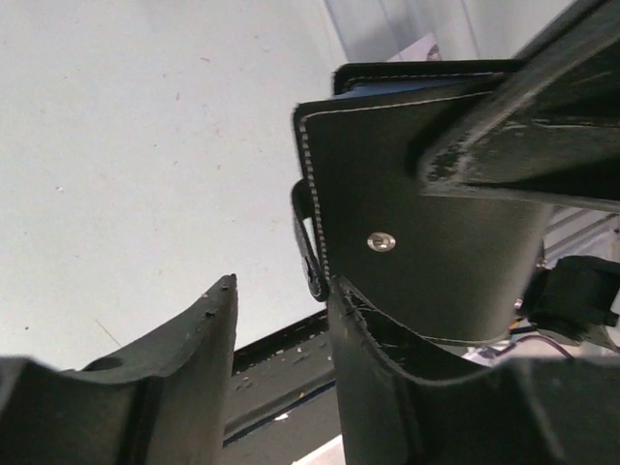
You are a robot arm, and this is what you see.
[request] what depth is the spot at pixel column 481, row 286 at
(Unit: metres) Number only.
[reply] 0.153
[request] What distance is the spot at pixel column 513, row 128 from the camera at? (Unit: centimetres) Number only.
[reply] 11.8
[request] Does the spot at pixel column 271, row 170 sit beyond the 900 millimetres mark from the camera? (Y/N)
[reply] N
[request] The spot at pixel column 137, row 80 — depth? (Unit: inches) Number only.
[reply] 11.8
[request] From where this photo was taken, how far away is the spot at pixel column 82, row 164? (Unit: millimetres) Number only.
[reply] 287
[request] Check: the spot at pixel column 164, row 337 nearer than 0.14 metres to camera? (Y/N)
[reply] Y
